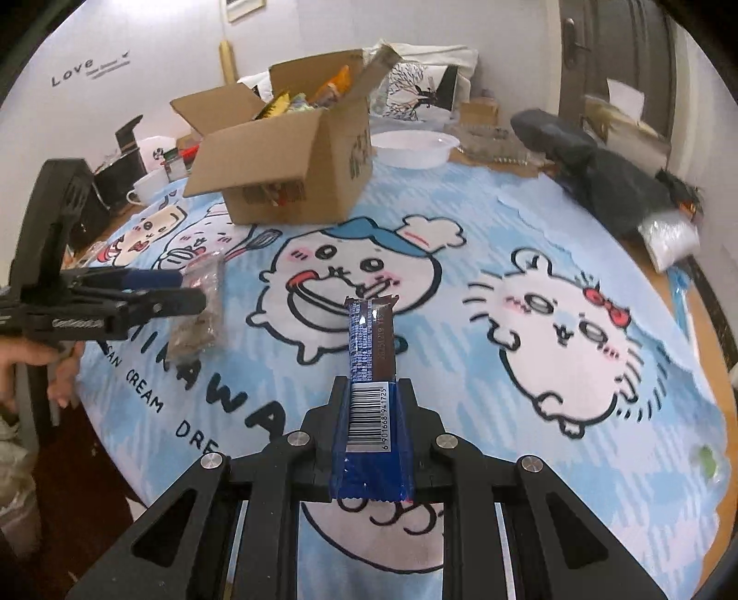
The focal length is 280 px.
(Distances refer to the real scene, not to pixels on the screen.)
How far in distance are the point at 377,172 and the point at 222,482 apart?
392 millimetres

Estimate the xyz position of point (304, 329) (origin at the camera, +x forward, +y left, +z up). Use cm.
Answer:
(17.8, 4.0, -1.0)

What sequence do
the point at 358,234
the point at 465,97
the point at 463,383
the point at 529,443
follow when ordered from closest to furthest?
the point at 529,443 → the point at 463,383 → the point at 358,234 → the point at 465,97

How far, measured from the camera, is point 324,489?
0.204 ft

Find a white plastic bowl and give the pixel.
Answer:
[415, 148]

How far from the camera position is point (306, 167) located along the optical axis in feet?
0.573

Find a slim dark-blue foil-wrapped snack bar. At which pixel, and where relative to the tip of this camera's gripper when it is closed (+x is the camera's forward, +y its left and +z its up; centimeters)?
(369,365), offset (-0.4, 0.0, 1.4)

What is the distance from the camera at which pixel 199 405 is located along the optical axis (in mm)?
142

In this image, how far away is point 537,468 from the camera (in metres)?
0.060

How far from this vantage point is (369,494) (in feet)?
0.299

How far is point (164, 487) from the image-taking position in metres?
0.105

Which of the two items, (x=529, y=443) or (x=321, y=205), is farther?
(x=321, y=205)

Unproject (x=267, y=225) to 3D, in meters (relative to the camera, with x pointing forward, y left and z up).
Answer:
(0.281, 0.108, 0.095)

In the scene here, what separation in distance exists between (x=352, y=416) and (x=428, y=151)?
364 millimetres

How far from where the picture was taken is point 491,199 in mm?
289

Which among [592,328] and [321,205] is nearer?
[592,328]

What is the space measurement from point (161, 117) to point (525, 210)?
2290 millimetres

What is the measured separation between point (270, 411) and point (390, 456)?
0.243 ft

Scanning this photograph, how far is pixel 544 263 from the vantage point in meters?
0.206
